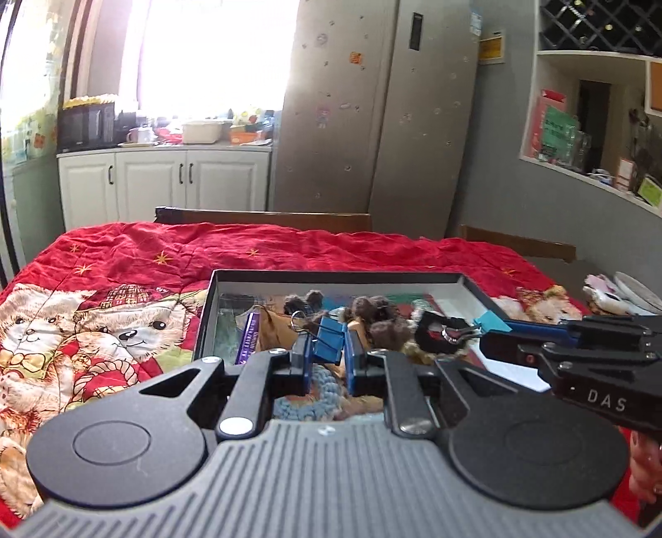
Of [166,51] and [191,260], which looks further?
[166,51]

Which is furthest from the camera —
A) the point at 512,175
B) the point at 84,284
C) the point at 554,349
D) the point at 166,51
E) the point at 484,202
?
the point at 166,51

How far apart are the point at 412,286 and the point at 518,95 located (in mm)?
1297

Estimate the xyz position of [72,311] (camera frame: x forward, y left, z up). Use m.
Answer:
(0.255, 0.288, -0.054)

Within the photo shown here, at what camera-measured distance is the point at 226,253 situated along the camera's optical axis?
42.3cm

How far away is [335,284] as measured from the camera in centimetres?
35.6

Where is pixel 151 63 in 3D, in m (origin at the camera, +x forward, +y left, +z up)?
(1.521, 1.207, 1.367)

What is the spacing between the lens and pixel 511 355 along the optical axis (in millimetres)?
157

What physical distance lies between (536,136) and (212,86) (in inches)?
74.86

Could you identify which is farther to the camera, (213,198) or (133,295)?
(213,198)

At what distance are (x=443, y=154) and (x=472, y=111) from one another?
1.095 ft

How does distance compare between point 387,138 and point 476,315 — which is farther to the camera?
point 387,138

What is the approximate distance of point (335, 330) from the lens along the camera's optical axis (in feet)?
0.46

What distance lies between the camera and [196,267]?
0.38 m

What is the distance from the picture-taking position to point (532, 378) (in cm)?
24.6

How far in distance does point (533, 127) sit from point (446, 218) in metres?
0.68

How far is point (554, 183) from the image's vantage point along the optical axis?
0.94m

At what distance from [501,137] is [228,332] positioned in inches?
57.41

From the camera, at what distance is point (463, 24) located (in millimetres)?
1072

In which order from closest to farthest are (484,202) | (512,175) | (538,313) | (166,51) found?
(538,313), (512,175), (484,202), (166,51)

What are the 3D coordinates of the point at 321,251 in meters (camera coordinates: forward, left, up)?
(0.491, 0.010, 0.018)

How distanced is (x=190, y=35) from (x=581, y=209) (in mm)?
2375

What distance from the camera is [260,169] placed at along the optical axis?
1.59m
